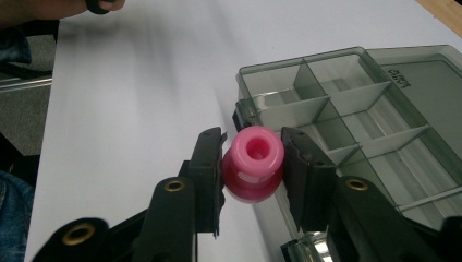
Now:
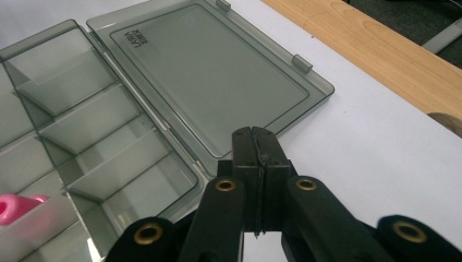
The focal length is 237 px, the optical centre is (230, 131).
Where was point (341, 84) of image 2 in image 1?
out of view
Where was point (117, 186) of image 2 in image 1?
hidden
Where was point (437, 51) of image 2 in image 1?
out of view
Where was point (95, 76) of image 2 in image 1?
[366, 102]
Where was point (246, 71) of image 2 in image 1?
out of view
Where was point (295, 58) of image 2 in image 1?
out of view
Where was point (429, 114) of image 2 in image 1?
out of view
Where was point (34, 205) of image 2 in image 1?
hidden
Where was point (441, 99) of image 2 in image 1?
out of view
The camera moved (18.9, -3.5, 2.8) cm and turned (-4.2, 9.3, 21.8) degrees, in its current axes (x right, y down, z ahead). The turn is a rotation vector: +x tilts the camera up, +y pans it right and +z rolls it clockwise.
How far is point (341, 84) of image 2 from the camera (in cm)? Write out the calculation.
Same point in image 1: out of view, so can't triangulate
Estimated depth: about 21.7 cm
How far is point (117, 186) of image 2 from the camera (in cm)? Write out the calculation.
Same point in image 1: hidden, so can't triangulate
Estimated depth: about 17.2 cm
